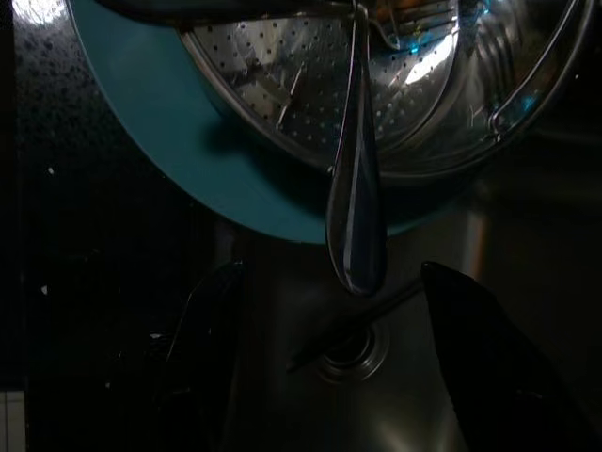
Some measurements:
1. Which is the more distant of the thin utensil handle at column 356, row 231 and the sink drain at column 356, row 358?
The sink drain
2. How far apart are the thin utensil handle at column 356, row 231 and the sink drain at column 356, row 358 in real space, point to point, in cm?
36.3 cm
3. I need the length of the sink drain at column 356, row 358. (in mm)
86 mm
